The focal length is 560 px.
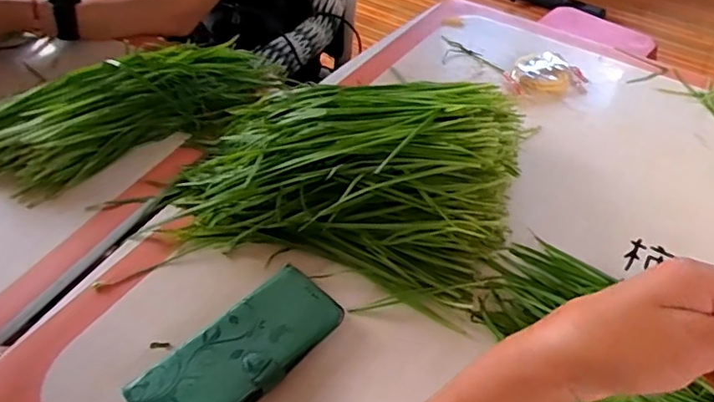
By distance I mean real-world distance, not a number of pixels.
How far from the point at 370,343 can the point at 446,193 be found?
0.15 metres

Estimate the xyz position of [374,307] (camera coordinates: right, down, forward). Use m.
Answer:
(0.018, 0.094, 0.505)

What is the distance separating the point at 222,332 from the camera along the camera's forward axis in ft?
1.59

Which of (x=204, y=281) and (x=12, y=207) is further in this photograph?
(x=12, y=207)

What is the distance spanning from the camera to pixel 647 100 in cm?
69.2

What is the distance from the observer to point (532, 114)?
0.67m

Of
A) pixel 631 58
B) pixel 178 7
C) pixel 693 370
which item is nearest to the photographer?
pixel 693 370

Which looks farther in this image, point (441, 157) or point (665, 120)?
point (665, 120)

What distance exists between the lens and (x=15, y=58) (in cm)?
82.1

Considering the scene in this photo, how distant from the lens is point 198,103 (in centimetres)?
70.3

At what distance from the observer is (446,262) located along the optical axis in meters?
0.52

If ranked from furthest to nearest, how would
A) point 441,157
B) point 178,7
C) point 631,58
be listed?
1. point 178,7
2. point 631,58
3. point 441,157

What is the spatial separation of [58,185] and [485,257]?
1.465 feet

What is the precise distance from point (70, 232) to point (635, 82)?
69.1cm

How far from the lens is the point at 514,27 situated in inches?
32.02

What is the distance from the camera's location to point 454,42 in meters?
0.78

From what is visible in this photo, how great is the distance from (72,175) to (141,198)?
0.271 ft

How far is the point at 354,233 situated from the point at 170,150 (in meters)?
0.27

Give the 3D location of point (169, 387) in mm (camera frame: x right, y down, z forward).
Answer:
(-139, 140, 456)

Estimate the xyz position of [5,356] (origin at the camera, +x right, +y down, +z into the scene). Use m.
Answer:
(-0.280, 0.125, 0.504)

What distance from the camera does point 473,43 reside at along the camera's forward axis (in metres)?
0.78

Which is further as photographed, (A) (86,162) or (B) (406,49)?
(B) (406,49)

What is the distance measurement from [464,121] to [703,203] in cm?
29.0
